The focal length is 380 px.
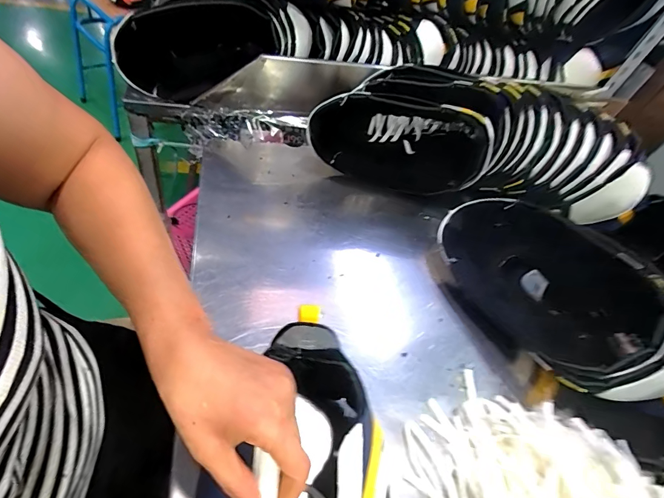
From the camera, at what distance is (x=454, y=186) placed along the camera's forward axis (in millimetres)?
536

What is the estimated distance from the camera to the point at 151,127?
0.601m

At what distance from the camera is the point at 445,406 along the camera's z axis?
1.209 ft

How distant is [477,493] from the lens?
32.0 centimetres

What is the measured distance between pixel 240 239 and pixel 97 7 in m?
1.713

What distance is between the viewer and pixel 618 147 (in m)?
0.524

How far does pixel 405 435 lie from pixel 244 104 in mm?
507

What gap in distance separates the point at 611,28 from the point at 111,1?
5.705 feet

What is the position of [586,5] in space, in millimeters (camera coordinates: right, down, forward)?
(382, -370, 614)

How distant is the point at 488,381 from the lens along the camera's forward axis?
1.313 ft

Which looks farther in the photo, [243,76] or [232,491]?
[243,76]

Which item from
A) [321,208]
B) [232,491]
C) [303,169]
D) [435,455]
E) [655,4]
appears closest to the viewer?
[232,491]

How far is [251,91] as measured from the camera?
22.55 inches

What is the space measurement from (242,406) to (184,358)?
1.87 inches

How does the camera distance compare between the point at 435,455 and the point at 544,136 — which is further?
the point at 544,136

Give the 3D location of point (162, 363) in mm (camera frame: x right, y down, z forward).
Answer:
(-108, 72, 228)

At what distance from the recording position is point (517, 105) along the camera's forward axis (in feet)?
1.636

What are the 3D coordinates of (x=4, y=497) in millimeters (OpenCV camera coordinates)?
(-189, 143, 198)

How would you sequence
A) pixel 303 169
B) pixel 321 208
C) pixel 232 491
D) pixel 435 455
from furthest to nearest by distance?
1. pixel 303 169
2. pixel 321 208
3. pixel 435 455
4. pixel 232 491

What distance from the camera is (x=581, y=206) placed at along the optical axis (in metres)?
0.549

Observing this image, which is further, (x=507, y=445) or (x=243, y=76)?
(x=243, y=76)

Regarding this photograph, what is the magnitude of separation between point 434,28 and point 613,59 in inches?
11.90

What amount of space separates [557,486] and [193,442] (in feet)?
0.933
